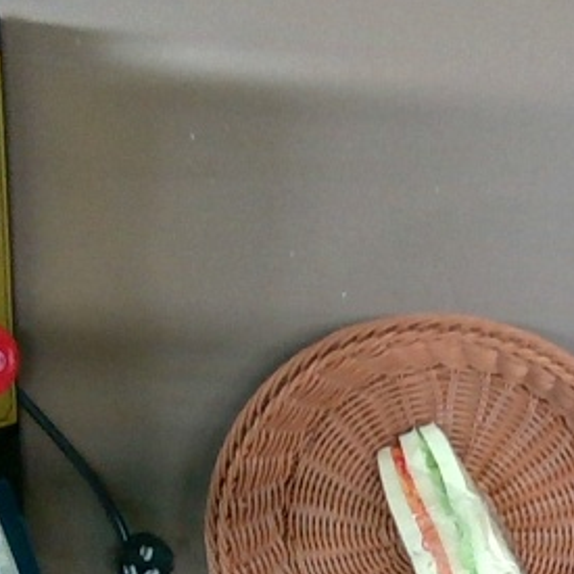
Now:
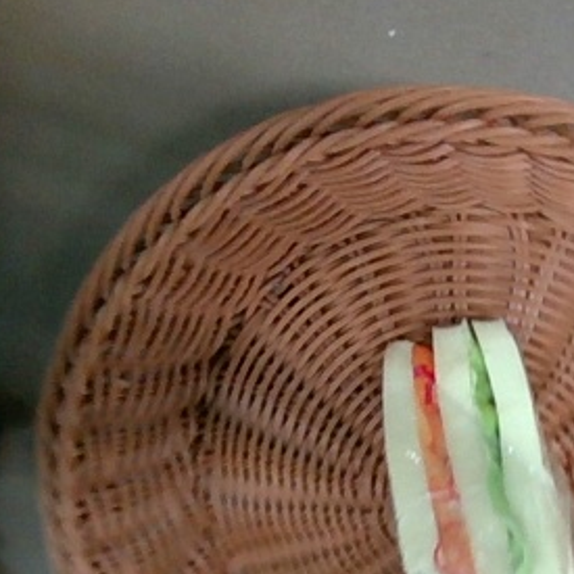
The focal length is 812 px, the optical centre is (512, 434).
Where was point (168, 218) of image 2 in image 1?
[256, 413]
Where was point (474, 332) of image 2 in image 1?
[420, 433]
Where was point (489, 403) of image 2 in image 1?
[434, 465]
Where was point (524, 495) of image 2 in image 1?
[460, 504]
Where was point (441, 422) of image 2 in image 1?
[412, 481]
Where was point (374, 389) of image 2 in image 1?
[376, 477]
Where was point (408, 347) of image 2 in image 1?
[388, 449]
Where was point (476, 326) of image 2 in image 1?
[421, 429]
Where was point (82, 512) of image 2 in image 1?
out of view
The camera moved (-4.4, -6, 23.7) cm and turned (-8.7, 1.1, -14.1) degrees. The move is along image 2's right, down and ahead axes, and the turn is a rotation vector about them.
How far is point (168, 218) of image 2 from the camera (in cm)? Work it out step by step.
Same point in image 1: (256, 413)
Lens distortion: small
Without the rotation = (256, 413) rotated by (8.7, -1.1, 14.1) degrees = (262, 223)
Parallax in x = 262 − 168 = 94 px
Pixels from centre = 262 − 512 = -250 px
Depth = (focal length × move right − pixels from centre × move ahead) ÷ parallax = (812 × (-4.4) − (-250) × 23.7) ÷ 94 = (-3572.8 − (-5925)) ÷ 94 = 2352.2 ÷ 94 = 25.0 cm
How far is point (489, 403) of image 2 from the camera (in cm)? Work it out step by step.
Same point in image 1: (434, 465)
Lens distortion: small
Without the rotation = (434, 465) rotated by (8.7, -1.1, 14.1) degrees = (428, 320)
Parallax in y = 320 − 403 = -83 px
Pixels from centre = 320 − 434 = -114 px
Depth = (focal length × move down − pixels from centre × move ahead) ÷ parallax = (812 × (-6) − (-114) × 23.7) ÷ (-83) = (-4872 − (-2701.8)) ÷ (-83) = -2170.2 ÷ (-83) = 26.1 cm
